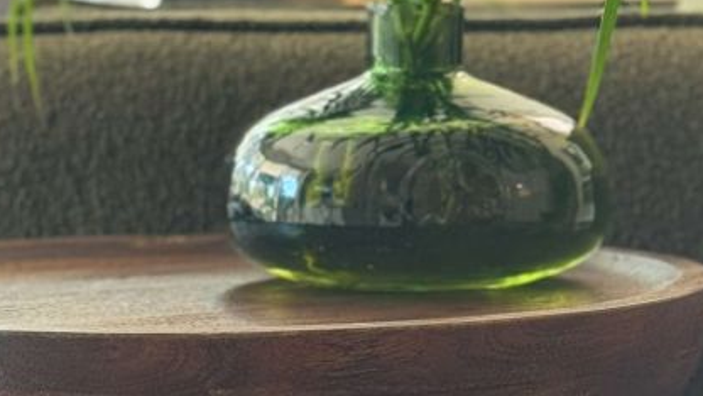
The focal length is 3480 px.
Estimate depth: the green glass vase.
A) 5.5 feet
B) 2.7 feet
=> A
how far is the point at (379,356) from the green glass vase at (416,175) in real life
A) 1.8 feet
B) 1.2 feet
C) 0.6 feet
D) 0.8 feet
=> C
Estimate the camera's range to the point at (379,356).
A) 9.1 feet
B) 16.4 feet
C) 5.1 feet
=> C
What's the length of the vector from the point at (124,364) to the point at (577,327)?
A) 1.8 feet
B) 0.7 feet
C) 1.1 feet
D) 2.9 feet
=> B
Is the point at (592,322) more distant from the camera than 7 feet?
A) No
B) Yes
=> A
